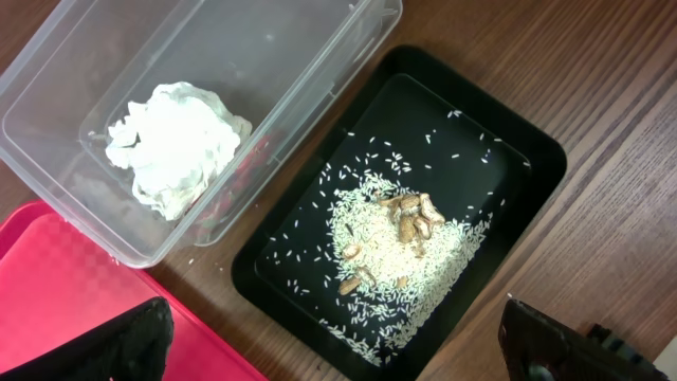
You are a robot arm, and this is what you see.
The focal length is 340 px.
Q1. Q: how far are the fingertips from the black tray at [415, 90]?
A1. 28.7 centimeters

